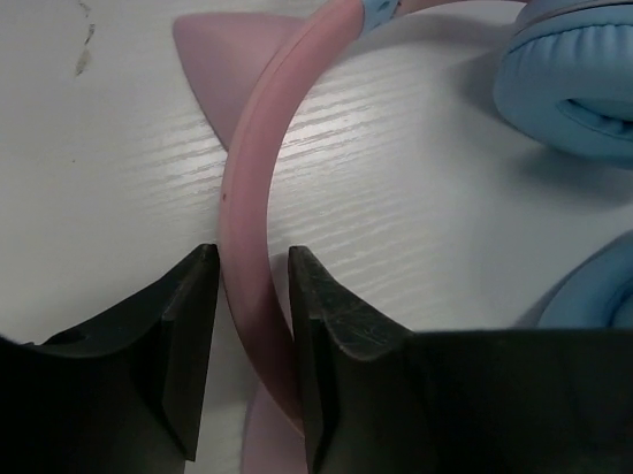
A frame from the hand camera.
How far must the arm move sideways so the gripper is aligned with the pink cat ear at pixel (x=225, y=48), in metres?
left 0.008

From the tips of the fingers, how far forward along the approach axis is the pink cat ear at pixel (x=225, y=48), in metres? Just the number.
0.052

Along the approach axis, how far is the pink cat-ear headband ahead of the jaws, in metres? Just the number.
0.044

